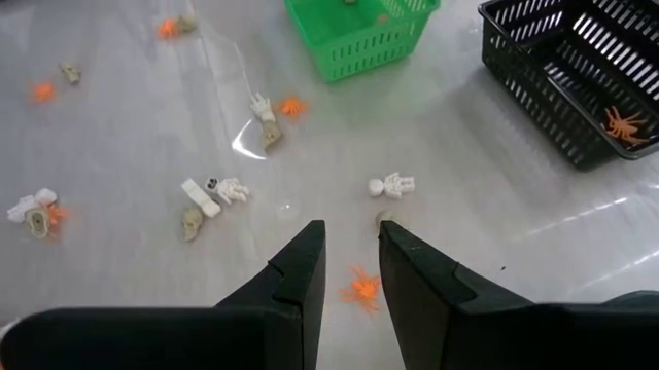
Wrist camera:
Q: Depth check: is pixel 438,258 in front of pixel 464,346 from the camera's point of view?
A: No
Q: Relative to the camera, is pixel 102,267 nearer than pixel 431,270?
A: No
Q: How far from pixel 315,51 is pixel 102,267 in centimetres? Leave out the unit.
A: 23.5
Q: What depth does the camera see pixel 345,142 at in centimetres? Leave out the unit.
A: 28.2
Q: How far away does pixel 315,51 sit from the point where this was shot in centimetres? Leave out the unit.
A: 26.1
